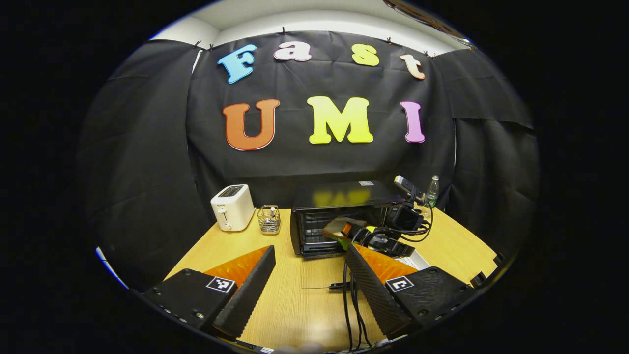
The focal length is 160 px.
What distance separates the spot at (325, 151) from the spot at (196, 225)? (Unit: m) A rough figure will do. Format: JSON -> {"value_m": 0.86}
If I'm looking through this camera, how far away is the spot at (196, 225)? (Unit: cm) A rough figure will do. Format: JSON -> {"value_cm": 69}
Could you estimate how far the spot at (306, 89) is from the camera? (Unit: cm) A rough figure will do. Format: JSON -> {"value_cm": 66}
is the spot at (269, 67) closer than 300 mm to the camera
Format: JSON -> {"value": false}
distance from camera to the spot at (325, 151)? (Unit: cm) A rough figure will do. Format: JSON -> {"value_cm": 73}
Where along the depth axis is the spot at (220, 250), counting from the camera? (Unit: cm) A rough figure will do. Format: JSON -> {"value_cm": 41}
